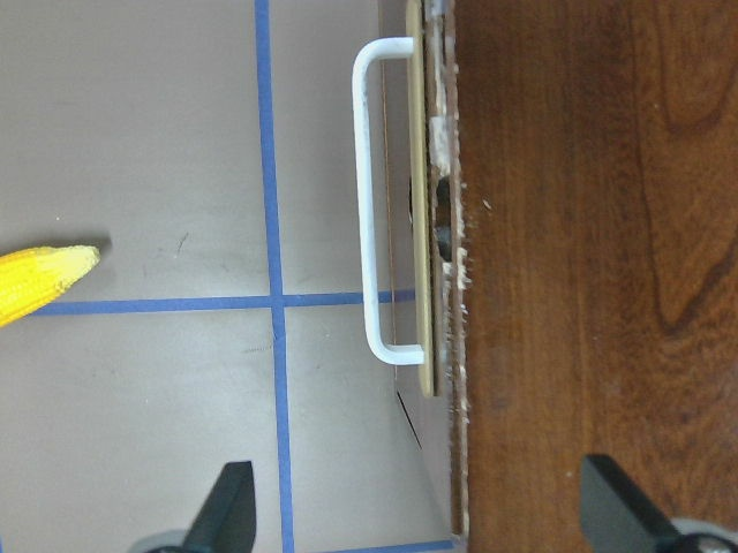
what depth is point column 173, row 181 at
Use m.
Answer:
0.412 m.
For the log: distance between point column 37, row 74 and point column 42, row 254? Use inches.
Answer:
5.2 in.
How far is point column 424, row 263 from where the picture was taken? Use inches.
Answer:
10.5 in.
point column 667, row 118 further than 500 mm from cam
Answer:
No.
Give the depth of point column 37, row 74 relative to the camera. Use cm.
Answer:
38.8 cm.
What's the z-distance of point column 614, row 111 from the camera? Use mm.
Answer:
225 mm.
